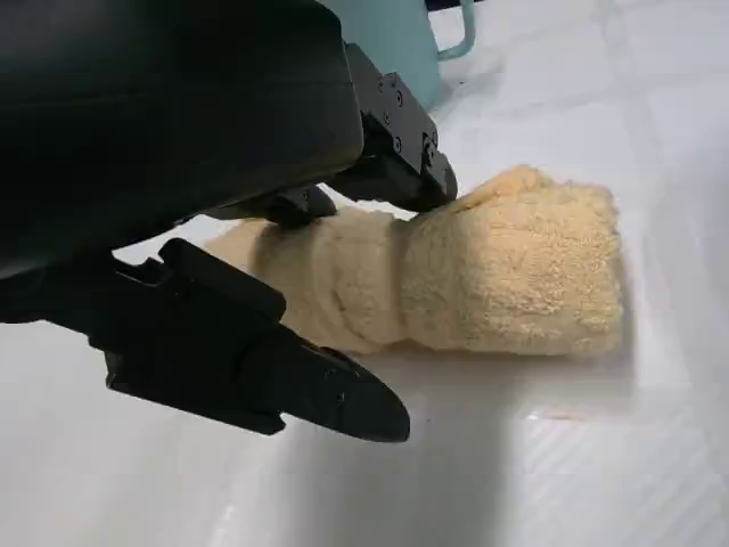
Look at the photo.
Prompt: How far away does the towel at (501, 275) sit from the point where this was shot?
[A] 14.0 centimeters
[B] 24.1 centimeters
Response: A

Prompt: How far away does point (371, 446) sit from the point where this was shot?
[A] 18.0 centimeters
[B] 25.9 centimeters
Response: A

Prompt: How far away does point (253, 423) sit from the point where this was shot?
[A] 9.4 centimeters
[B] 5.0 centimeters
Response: A

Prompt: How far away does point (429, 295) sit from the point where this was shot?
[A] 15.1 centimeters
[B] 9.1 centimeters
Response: A

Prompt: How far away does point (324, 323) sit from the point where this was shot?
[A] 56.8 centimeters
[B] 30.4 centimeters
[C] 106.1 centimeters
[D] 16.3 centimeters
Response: D

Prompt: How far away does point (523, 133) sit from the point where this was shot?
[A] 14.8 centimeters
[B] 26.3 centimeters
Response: B

